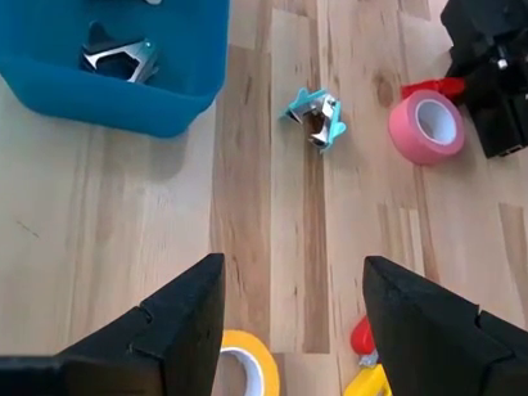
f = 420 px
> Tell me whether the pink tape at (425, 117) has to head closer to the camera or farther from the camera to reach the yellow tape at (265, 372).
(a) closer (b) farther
a
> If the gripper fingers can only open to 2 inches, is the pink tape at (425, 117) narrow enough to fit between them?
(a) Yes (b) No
b
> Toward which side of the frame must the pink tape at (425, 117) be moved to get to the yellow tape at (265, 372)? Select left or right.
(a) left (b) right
a
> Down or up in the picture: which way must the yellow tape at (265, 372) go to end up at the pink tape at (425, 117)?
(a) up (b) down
a
